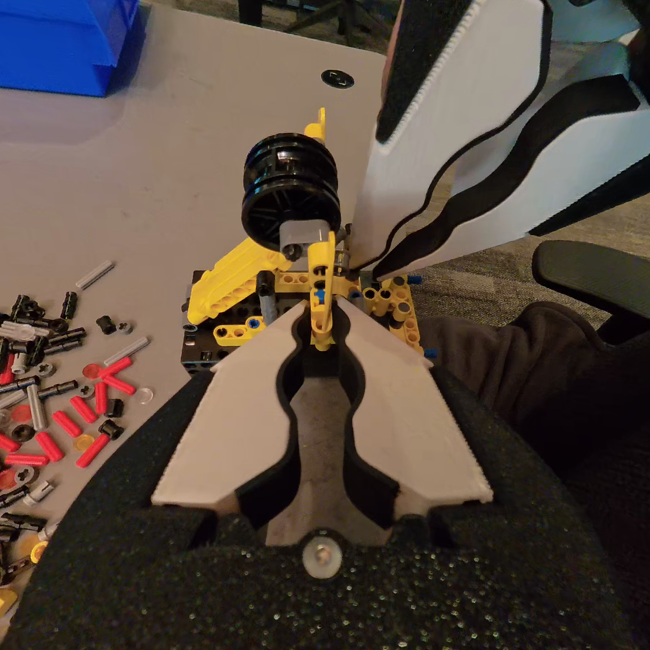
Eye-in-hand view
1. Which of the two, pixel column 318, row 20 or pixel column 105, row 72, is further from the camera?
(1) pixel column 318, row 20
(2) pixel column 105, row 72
(1)
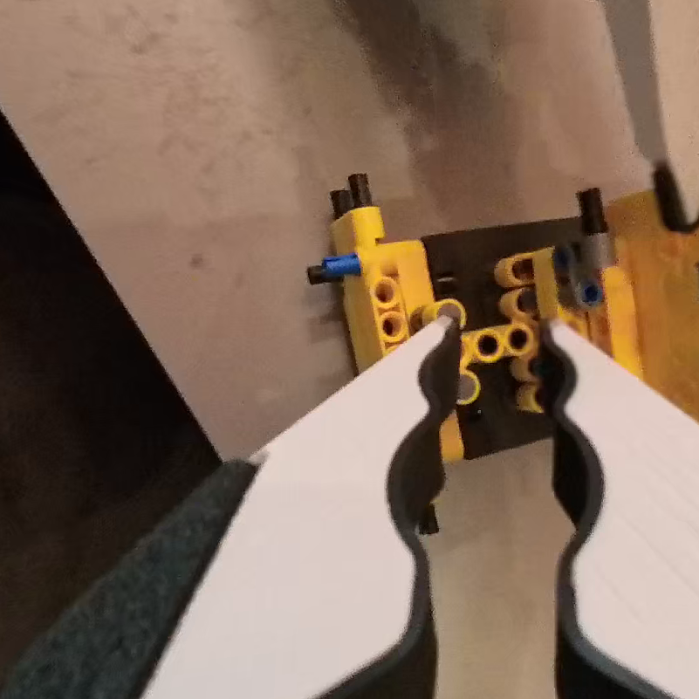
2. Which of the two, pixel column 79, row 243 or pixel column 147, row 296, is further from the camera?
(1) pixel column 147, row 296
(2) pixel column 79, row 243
(2)
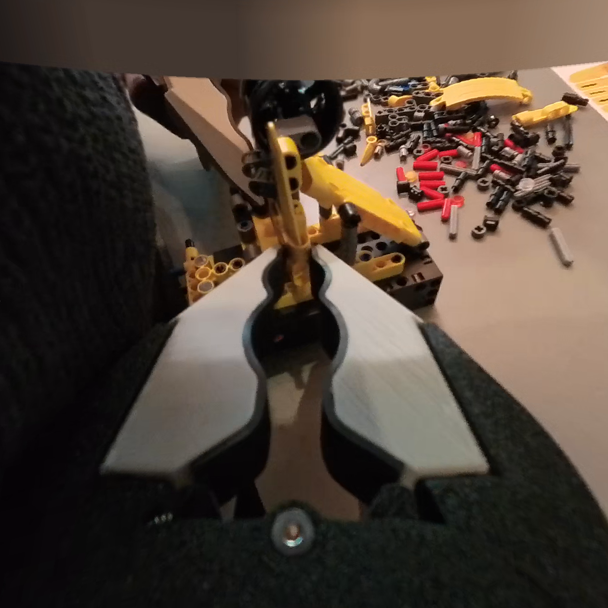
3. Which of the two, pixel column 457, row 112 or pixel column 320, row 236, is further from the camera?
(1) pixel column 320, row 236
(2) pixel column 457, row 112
(2)
